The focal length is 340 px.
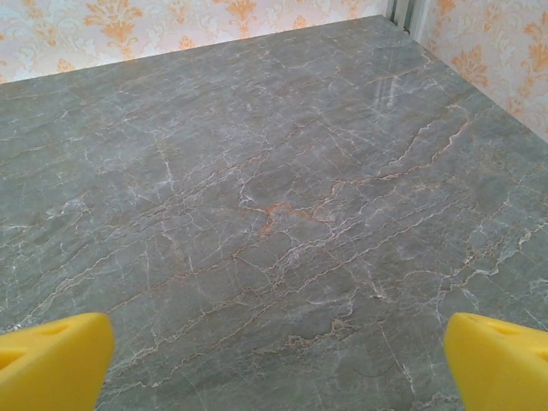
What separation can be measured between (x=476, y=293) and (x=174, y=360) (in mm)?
156

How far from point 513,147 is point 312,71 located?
186 millimetres

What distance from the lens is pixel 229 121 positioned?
0.28 meters

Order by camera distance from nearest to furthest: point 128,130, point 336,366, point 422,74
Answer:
point 336,366
point 128,130
point 422,74

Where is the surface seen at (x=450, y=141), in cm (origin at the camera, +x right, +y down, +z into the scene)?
(13.0, -4.6, 24.9)

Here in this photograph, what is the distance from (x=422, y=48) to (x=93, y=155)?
1.090ft

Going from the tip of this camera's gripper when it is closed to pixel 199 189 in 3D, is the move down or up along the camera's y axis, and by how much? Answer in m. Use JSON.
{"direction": "up", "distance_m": 0.044}

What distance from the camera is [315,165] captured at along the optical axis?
0.24 meters

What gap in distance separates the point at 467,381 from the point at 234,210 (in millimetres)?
160

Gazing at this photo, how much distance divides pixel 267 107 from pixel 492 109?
0.612ft

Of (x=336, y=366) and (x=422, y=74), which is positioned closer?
(x=336, y=366)

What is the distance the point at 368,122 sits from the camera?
270 millimetres

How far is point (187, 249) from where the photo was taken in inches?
7.93

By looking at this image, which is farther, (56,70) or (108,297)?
(56,70)

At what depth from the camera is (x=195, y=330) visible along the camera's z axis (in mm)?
169

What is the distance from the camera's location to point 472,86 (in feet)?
0.96

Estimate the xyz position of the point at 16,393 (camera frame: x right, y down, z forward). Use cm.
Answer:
(-4.8, 3.5, 6.2)

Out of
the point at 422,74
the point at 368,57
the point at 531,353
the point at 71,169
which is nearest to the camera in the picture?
the point at 531,353

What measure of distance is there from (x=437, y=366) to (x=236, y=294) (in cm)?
10.2

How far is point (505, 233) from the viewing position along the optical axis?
0.638 feet

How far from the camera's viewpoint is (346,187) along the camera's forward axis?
0.741ft

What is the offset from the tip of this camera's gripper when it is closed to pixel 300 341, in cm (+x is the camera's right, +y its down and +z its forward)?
(1.1, 3.2, 6.9)

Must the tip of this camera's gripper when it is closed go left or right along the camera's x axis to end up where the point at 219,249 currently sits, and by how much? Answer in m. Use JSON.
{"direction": "left", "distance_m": 0.035}

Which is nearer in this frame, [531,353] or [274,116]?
[531,353]

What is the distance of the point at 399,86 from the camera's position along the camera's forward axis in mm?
303

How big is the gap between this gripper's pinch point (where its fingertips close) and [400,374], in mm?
89

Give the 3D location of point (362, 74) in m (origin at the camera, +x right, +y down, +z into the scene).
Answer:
(0.082, -0.122, 0.319)
